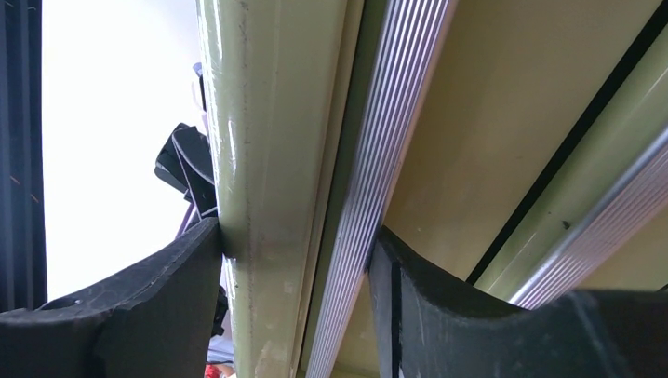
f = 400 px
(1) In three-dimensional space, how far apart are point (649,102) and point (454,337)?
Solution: 3.2 inches
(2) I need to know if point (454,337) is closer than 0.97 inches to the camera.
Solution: no
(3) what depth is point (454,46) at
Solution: 3.9 inches
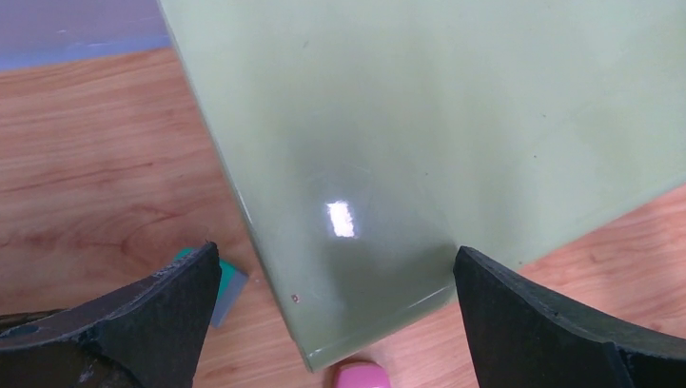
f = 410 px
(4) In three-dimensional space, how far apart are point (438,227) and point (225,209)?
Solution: 8.3 inches
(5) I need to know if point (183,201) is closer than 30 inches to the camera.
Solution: yes
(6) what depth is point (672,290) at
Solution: 14.7 inches
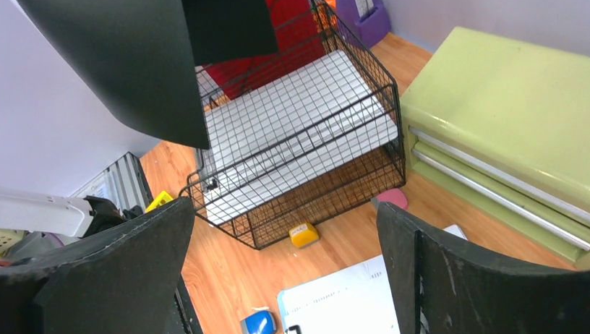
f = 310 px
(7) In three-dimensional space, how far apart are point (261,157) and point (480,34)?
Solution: 13.3 inches
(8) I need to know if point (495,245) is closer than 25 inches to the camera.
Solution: yes
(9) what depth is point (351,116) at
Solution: 18.3 inches
